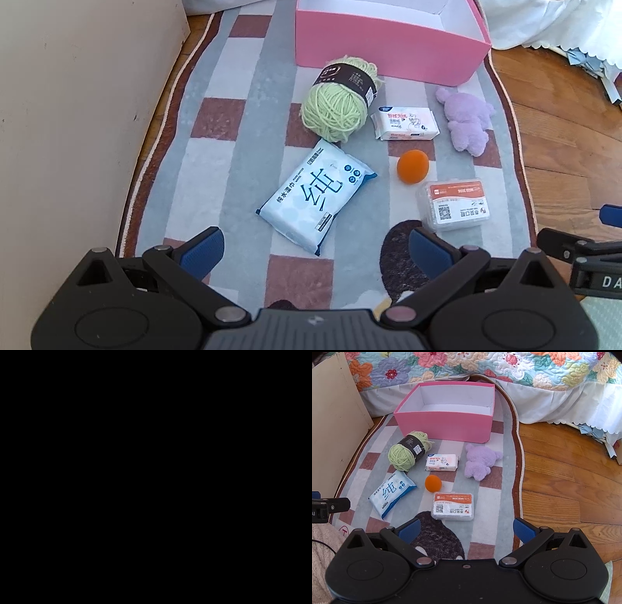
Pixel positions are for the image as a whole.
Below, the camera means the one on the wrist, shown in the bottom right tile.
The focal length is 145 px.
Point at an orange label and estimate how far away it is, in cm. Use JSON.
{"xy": [453, 506], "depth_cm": 29.8}
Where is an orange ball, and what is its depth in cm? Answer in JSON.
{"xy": [433, 483], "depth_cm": 31.9}
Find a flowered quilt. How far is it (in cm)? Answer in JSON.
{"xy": [486, 365], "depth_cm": 34.9}
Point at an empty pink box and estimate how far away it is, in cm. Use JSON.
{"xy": [445, 422], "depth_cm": 36.1}
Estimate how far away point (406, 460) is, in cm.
32.6
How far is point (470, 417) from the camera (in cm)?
33.6
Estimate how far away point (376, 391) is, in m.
0.408
